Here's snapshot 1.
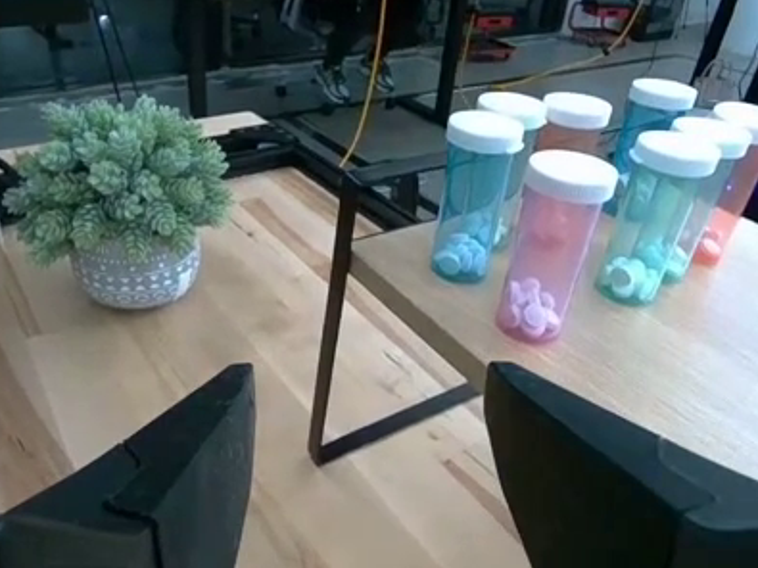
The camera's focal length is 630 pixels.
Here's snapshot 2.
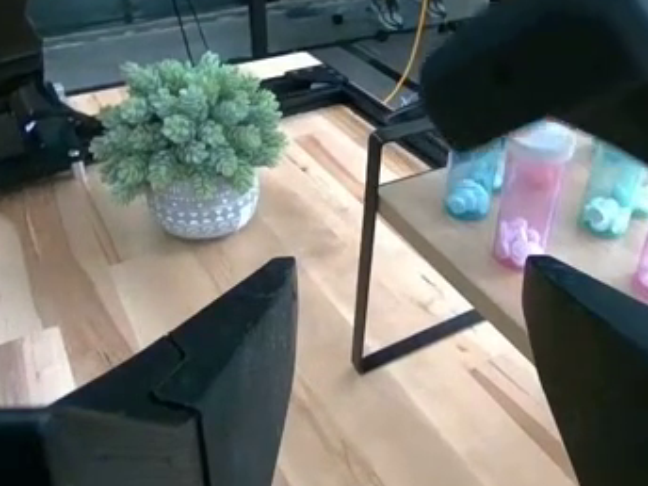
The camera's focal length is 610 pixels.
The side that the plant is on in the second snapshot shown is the left.
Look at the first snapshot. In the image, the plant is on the left.
